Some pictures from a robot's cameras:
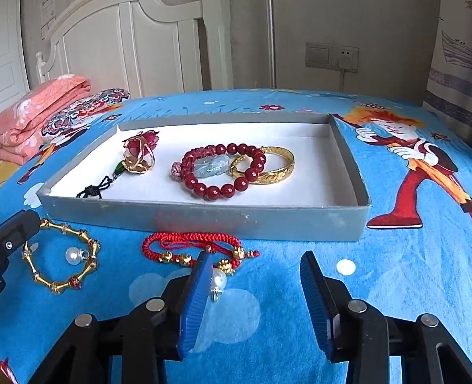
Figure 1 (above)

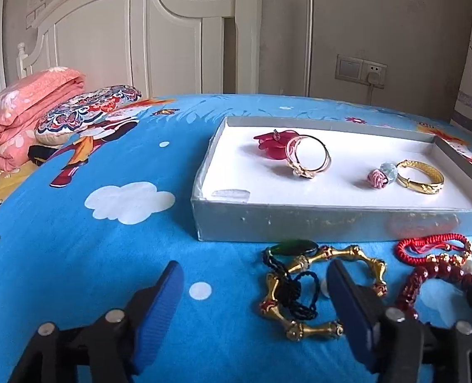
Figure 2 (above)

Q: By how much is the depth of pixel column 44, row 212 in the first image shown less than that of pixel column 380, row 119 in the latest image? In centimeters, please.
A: 20.7 centimeters.
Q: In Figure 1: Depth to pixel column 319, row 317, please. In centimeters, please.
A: 7.7 centimeters.
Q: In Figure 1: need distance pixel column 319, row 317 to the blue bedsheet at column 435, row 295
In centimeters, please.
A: 10.3 centimeters.
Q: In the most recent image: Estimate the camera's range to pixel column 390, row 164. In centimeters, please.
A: 22.9 centimeters.
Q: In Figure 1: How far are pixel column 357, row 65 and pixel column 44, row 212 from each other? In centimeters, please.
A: 87.4 centimeters.
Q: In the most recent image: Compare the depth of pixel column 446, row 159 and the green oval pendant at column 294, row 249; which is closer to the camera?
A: The green oval pendant at column 294, row 249.
